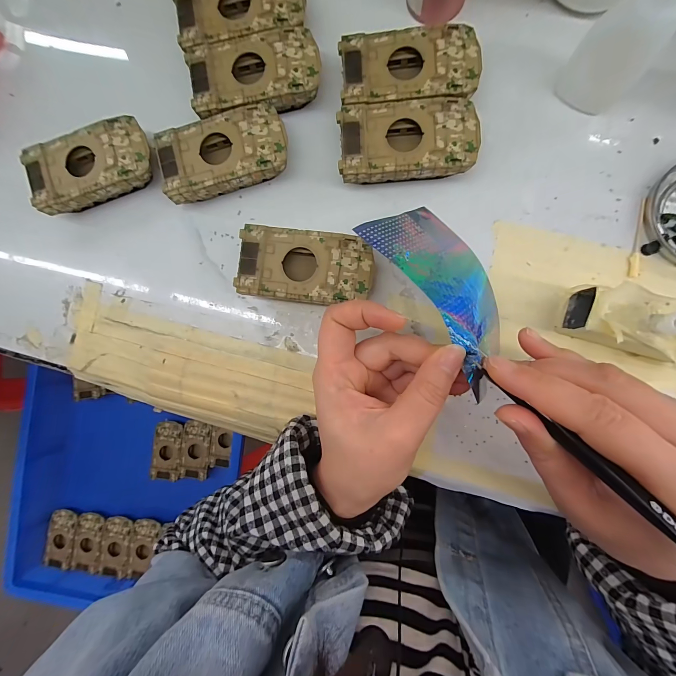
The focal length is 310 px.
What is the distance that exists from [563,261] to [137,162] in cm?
33.0

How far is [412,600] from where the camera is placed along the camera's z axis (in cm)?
20.0

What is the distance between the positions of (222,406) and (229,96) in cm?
23.2

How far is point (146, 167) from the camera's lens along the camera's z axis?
241 millimetres

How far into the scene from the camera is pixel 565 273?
23.1 cm

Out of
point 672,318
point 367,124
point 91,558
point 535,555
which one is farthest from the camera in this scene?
point 91,558

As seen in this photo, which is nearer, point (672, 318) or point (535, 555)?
point (672, 318)

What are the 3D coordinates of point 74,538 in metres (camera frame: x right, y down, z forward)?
(-0.459, 0.349, 0.543)

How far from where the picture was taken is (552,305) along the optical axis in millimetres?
230

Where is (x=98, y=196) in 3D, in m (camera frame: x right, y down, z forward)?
(-0.189, -0.111, 0.246)

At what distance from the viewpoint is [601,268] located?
22.8 cm

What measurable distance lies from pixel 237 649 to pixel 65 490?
2.015 ft

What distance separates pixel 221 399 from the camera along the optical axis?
0.244 meters

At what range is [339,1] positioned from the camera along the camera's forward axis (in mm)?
256

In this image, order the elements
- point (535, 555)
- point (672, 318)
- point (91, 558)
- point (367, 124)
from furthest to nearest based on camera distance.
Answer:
point (91, 558), point (535, 555), point (367, 124), point (672, 318)

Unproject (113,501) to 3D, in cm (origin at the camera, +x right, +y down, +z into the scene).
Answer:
(-45.2, 32.9, 62.9)

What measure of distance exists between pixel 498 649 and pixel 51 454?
685mm

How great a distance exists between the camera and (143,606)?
0.195m

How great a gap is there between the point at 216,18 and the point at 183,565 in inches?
16.68

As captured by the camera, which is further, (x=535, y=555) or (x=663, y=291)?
(x=535, y=555)

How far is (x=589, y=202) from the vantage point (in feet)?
0.755

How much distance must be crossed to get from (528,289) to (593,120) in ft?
0.433
